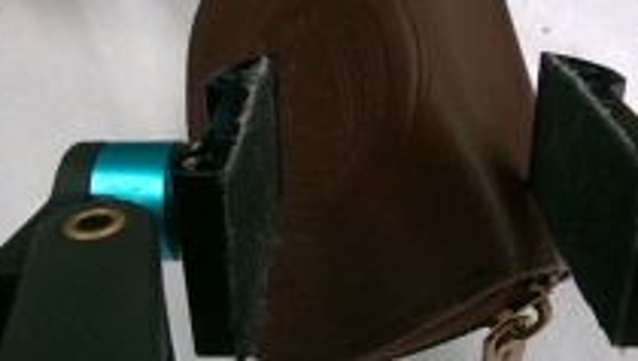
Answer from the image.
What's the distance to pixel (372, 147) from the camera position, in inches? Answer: Estimated at 4.5 in.
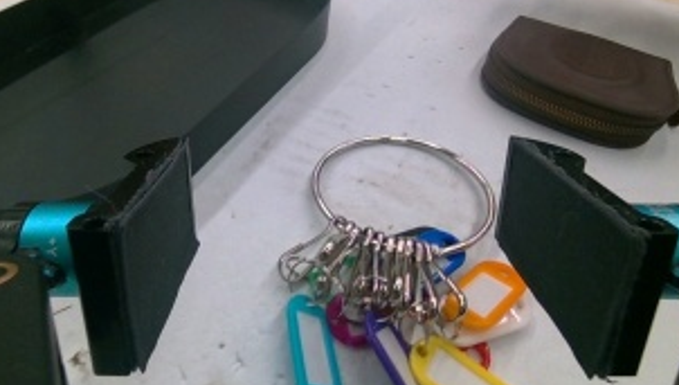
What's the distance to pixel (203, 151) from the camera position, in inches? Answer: Estimated at 9.4 in.
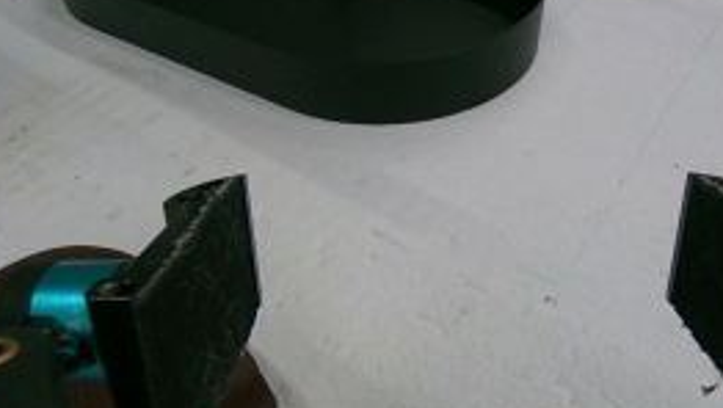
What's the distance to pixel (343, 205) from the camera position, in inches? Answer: Estimated at 8.8 in.
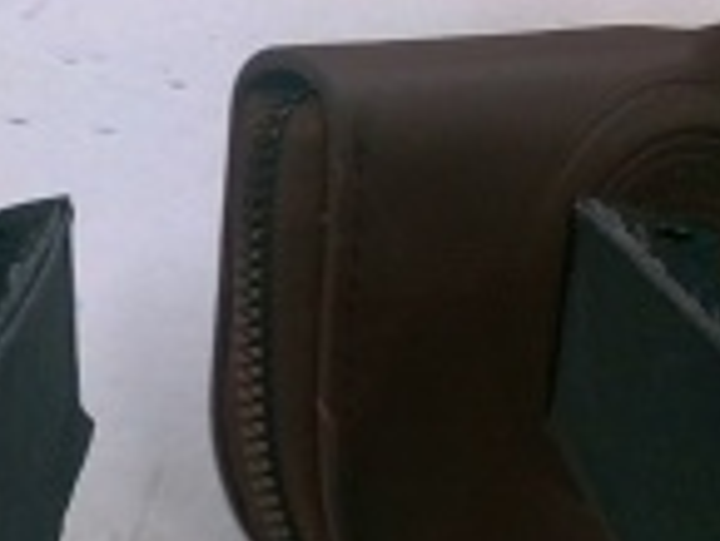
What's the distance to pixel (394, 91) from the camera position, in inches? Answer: Estimated at 5.0 in.
